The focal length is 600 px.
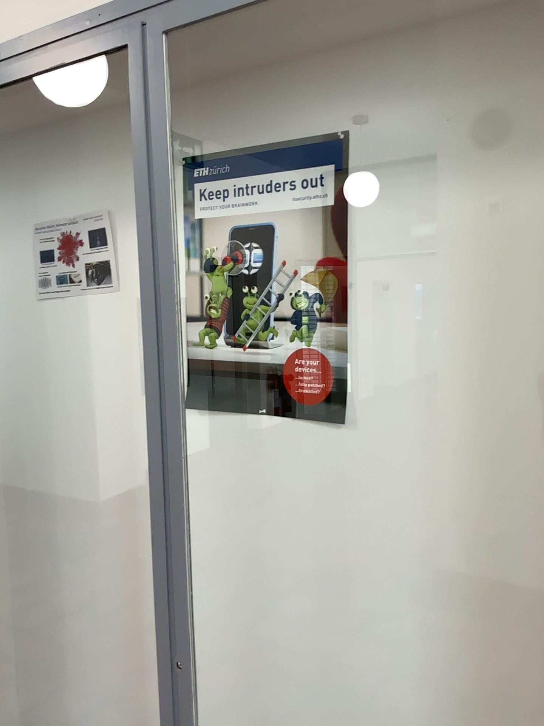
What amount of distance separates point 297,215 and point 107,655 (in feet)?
4.32

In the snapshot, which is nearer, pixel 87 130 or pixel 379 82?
pixel 379 82

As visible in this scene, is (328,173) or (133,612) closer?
(328,173)

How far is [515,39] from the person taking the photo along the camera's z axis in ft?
3.42

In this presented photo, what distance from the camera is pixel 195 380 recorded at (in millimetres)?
1457

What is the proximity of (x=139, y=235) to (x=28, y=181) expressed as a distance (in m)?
0.88

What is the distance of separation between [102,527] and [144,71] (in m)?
1.20

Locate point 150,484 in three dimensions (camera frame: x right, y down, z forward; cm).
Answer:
(-21, 22, 104)

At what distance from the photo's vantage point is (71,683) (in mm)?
1783

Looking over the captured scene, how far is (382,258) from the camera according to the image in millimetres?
1201

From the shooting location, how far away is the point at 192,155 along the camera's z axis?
1.41 m

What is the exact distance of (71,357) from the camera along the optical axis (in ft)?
5.49

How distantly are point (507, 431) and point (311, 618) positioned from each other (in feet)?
2.02

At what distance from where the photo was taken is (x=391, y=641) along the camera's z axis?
4.13ft

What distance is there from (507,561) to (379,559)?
25 cm

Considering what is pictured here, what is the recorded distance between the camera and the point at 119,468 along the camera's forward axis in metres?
1.62

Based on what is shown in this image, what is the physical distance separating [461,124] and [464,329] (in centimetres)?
37

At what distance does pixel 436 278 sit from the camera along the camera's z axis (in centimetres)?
115

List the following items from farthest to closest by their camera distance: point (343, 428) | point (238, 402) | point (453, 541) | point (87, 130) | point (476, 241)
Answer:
point (87, 130)
point (238, 402)
point (343, 428)
point (453, 541)
point (476, 241)

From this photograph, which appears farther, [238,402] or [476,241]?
[238,402]

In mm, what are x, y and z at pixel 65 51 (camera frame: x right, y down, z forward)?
(-360, -531, 1055)

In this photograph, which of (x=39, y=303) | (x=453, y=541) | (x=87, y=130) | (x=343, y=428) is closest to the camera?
(x=453, y=541)

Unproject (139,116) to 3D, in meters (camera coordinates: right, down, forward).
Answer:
(-0.22, -0.39, 0.98)
